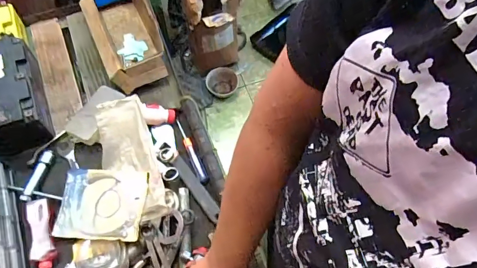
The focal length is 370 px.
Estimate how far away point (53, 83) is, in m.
0.827
